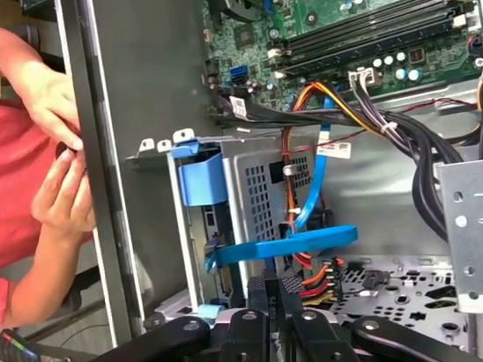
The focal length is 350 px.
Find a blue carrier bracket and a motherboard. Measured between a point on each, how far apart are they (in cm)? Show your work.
Blue carrier bracket: at (318, 240), depth: about 17.8 cm
Motherboard: at (297, 13), depth: about 32.1 cm
Offset across the image: about 17.5 cm
Depth offset = 32.1 - 17.8 = 14.3 cm
Distance = sqrt(offset across the image^2 + depth offset^2) = sqrt(17.5^2 + 14.3^2) = 22.6 cm
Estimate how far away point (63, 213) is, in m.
0.47
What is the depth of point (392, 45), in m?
0.27
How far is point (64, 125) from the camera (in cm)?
46.4
